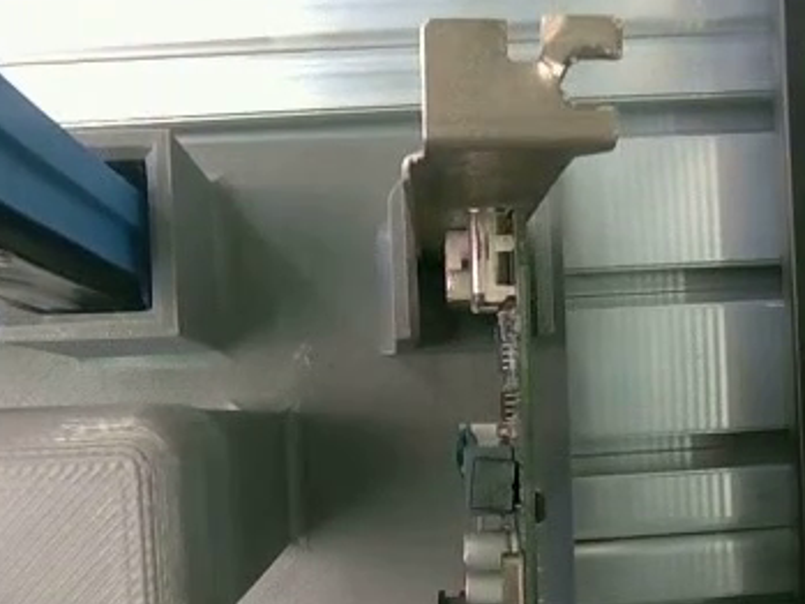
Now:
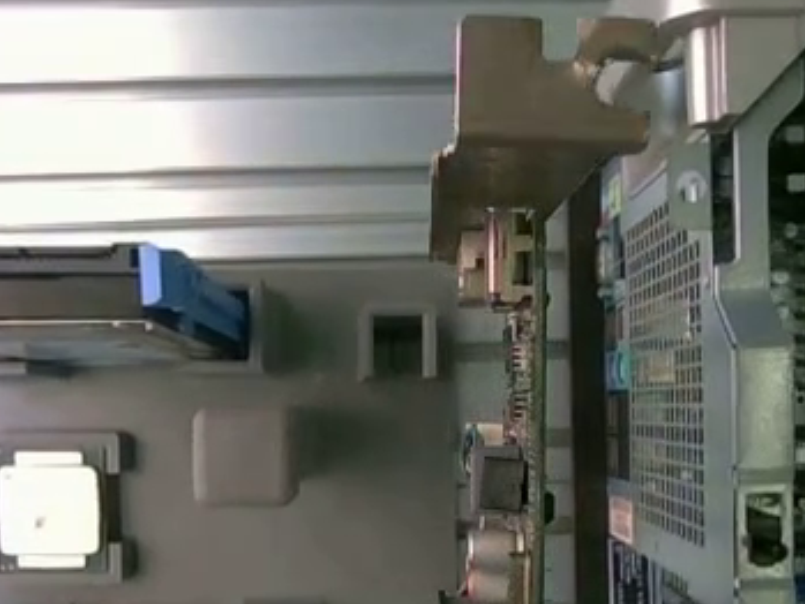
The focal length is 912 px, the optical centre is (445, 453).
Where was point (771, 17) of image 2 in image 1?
out of view
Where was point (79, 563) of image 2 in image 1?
out of view
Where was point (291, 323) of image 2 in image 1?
[247, 247]
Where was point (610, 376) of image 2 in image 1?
out of view
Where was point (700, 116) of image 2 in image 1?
out of view
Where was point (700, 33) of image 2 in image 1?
out of view
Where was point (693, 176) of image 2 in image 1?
out of view
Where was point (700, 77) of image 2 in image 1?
out of view
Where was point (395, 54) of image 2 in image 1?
out of view
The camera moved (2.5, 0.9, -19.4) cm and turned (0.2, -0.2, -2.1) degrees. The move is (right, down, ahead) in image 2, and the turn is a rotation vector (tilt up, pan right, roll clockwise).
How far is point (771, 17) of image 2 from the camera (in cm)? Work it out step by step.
Same point in image 1: out of view, so can't triangulate
Depth by eye ≈ 24.1 cm
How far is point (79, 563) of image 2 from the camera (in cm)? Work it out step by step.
Same point in image 1: out of view, so can't triangulate
Depth by eye ≈ 38.5 cm
